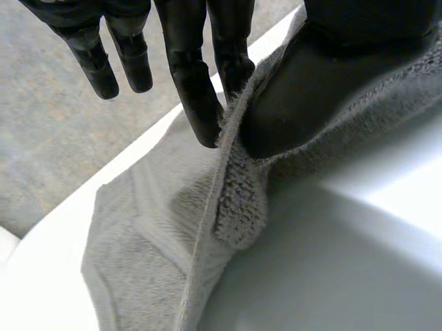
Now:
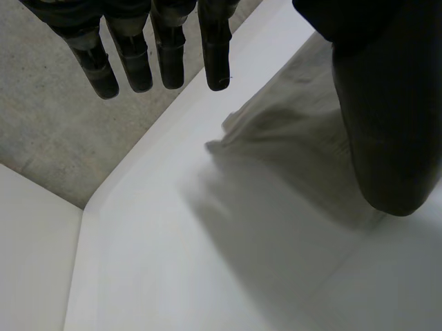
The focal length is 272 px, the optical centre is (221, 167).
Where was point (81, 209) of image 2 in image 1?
[20, 239]
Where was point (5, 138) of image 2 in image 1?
out of view
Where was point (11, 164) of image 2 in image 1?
out of view
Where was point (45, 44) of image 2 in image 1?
[9, 83]
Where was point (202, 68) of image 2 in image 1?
[160, 119]
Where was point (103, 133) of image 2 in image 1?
[55, 168]
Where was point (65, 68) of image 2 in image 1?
[26, 106]
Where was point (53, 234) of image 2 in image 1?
out of view
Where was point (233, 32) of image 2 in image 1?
hidden
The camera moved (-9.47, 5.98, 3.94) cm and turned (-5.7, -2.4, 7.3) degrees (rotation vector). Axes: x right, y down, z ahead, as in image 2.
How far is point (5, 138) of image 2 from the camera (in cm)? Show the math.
In image 1: out of view, so can't triangulate
Depth by eye: about 51.5 cm
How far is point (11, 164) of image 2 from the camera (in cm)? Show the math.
In image 1: out of view, so can't triangulate
Depth by eye: about 53.1 cm
